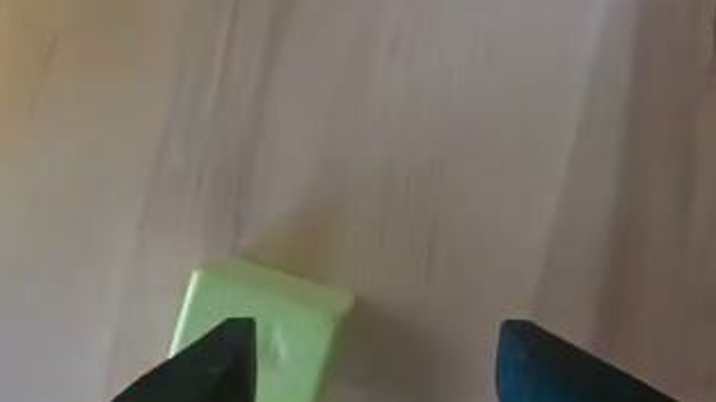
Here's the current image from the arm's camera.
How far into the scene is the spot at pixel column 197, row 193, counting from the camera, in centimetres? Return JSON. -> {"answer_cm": 15.6}
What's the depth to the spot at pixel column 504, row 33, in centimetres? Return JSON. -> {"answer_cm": 15.1}
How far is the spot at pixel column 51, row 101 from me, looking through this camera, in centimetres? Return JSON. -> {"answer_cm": 15.9}
